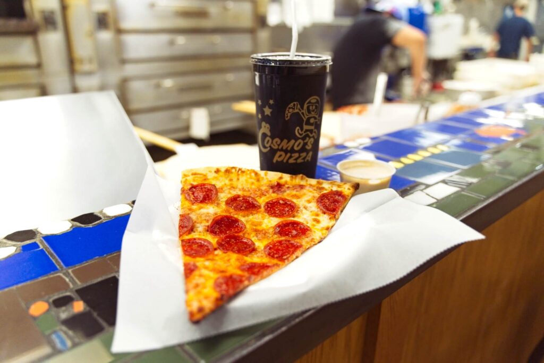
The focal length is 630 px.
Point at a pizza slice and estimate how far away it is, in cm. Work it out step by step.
Pixel: (249, 227)
Opposite edges: (184, 263), (355, 183)
Span in pixels = √((355 − 184)² + (263 − 183)²) = 189 px
Real span ≈ 20.0 cm
Distance = focal length × real span ÷ span in pixels = 630 × 20.0 ÷ 189 = 66.7 cm
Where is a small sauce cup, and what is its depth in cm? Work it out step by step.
Pixel: (366, 174)
Opposite edges: (336, 167), (392, 176)
Span in pixels = √((392 − 336)² + (176 − 167)²) = 57 px
Real span ≈ 6.9 cm
Distance = focal length × real span ÷ span in pixels = 630 × 6.9 ÷ 57 = 76.3 cm
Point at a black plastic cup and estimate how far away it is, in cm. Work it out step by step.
Pixel: (289, 110)
Opposite edges: (288, 53), (289, 174)
Span in pixels = √((289 − 288)² + (174 − 53)²) = 121 px
Real span ≈ 13.7 cm
Distance = focal length × real span ÷ span in pixels = 630 × 13.7 ÷ 121 = 71.3 cm
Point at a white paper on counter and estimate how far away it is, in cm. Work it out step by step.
Pixel: (294, 288)
Opposite edges: (119, 291), (478, 234)
Span in pixels = √((478 − 119)² + (291 − 234)²) = 363 px
Real span ≈ 33.5 cm
Distance = focal length × real span ÷ span in pixels = 630 × 33.5 ÷ 363 = 58.1 cm
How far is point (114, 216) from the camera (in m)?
0.71
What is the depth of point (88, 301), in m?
0.57
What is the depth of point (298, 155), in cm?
74.7
